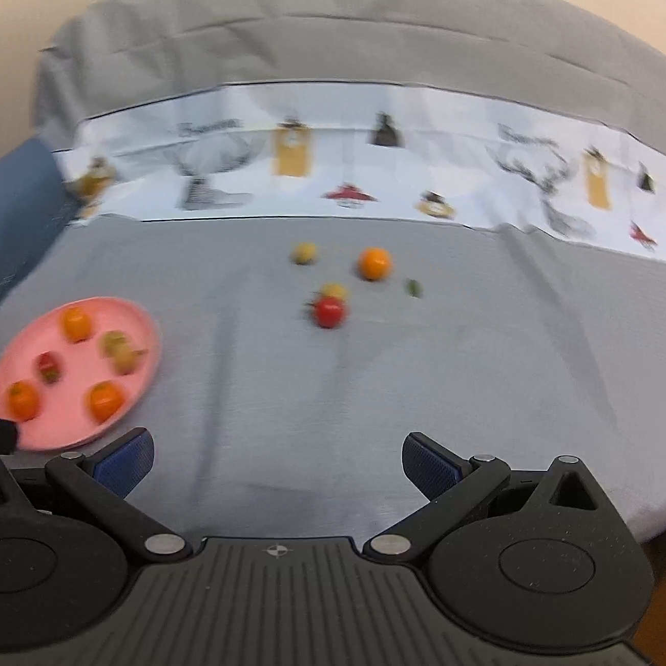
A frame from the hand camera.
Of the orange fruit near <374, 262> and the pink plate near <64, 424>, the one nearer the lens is the pink plate.
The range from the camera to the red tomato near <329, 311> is 38.3 centimeters.
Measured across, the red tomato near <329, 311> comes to 3.3 centimeters.
